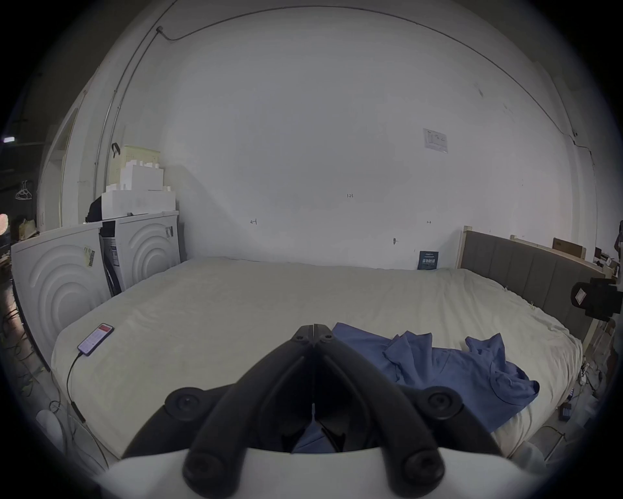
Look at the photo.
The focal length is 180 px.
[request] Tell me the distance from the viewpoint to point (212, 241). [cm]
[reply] 127.9
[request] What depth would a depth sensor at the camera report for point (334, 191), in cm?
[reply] 116.5
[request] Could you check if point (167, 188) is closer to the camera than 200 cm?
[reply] Yes
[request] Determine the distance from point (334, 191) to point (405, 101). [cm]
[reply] 93.8
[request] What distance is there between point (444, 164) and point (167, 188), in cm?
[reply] 208.3
